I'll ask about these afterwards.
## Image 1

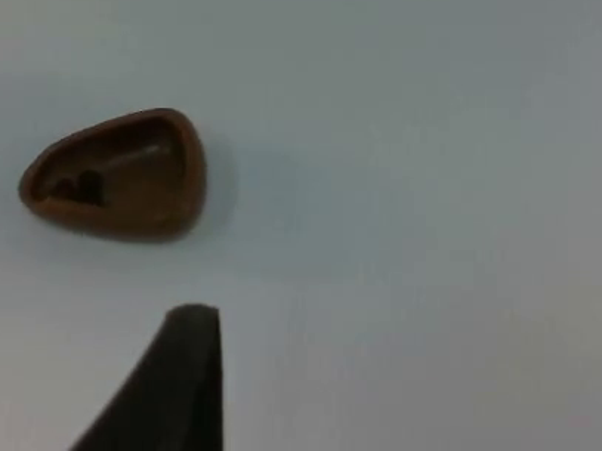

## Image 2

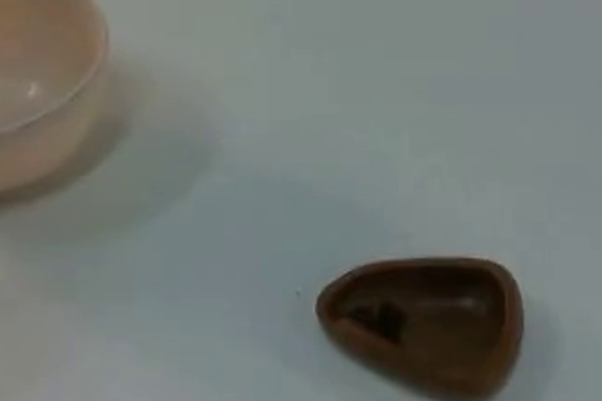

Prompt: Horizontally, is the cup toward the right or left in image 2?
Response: right

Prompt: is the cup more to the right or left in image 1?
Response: left

